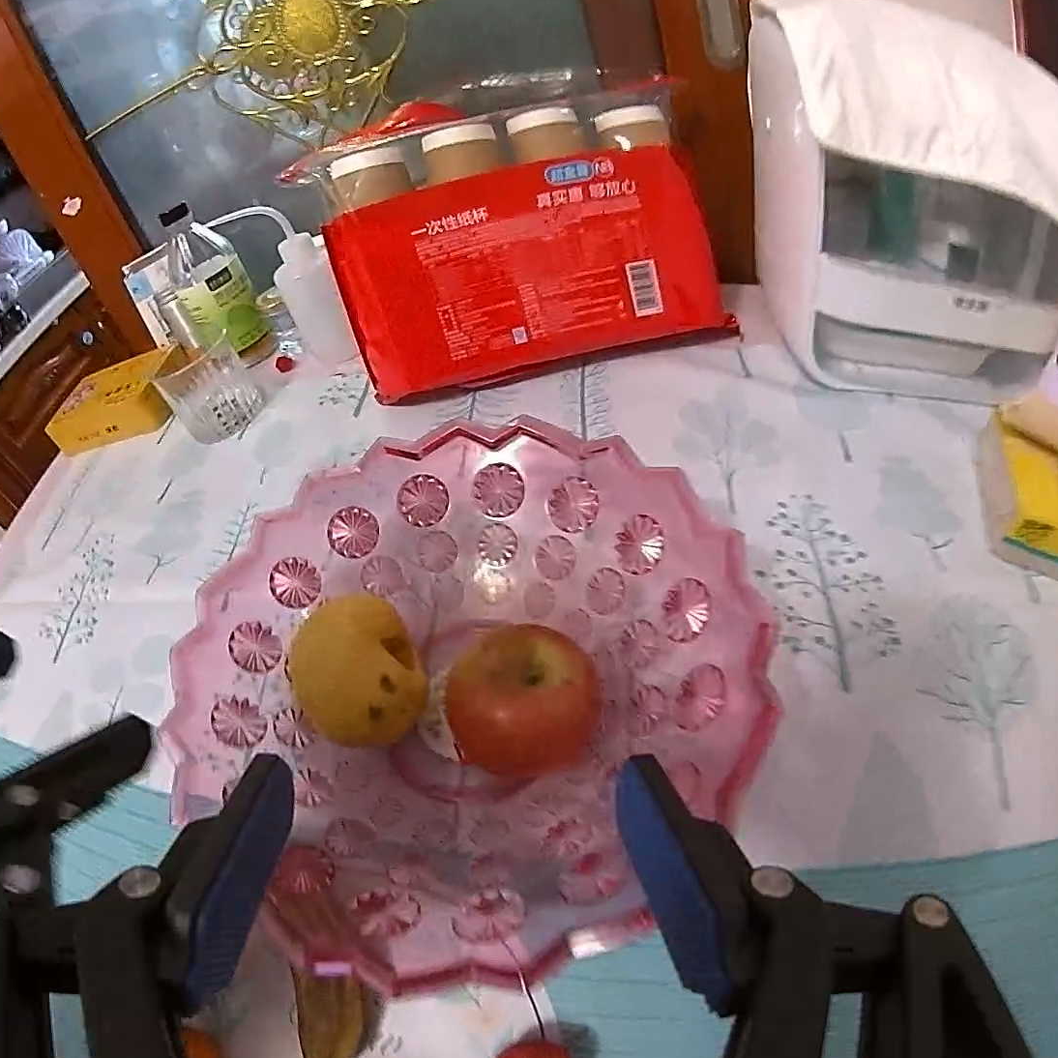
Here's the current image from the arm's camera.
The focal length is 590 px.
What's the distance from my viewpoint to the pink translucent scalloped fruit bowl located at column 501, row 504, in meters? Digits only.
0.317
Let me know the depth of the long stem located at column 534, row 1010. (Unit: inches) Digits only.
8.3
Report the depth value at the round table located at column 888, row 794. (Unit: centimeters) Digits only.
21.3
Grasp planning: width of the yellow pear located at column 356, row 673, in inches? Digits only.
2.4
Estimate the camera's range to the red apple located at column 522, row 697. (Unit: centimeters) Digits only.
23.8
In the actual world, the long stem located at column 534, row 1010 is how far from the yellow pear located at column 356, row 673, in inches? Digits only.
6.6
